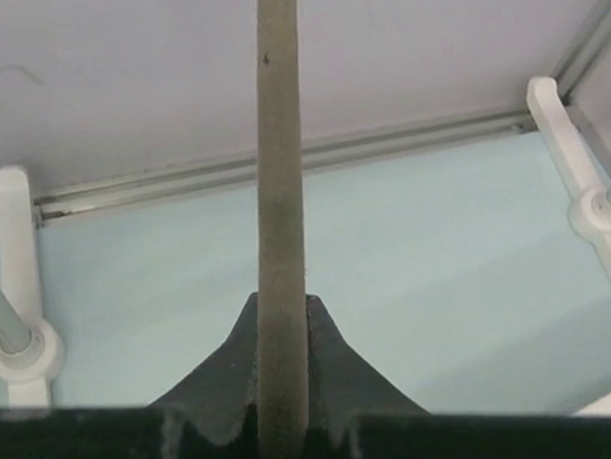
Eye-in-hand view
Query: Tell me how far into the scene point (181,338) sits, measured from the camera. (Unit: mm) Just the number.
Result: 519
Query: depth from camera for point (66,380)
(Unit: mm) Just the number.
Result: 488
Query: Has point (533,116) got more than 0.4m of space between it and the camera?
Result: Yes
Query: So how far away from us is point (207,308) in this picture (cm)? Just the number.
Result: 53.7
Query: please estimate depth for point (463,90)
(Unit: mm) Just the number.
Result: 701
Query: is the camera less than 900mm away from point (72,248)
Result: Yes
